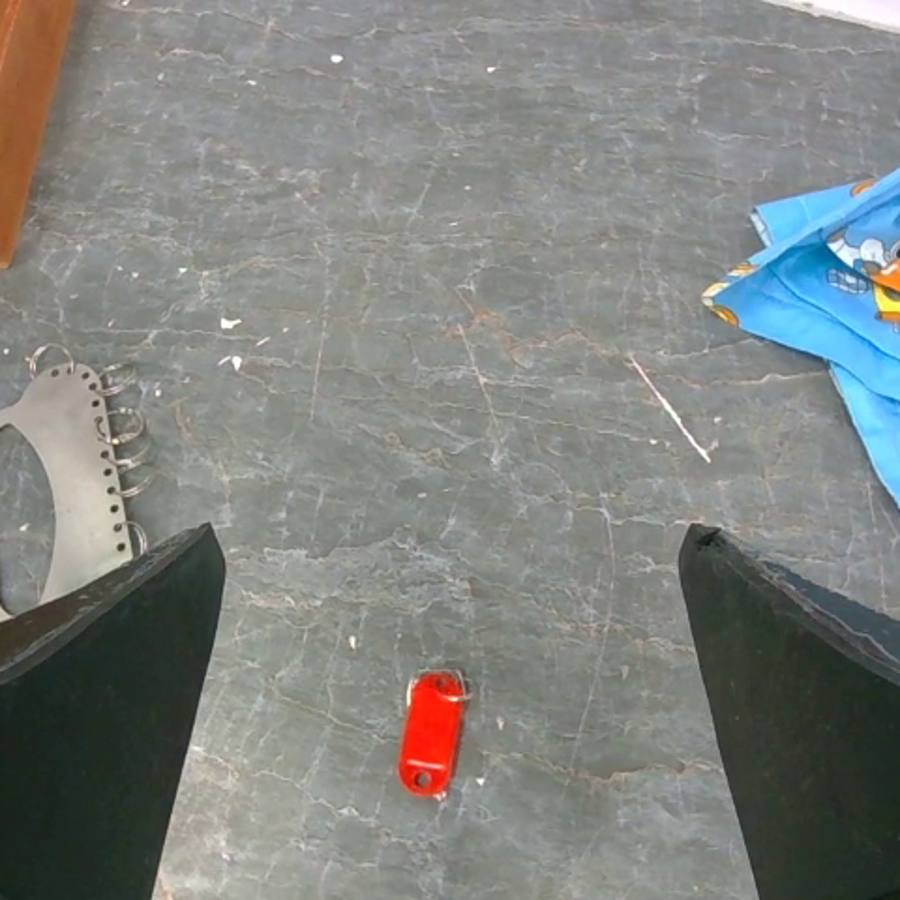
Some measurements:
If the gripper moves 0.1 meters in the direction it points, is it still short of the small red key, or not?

nope

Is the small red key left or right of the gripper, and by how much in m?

0.007 to the left

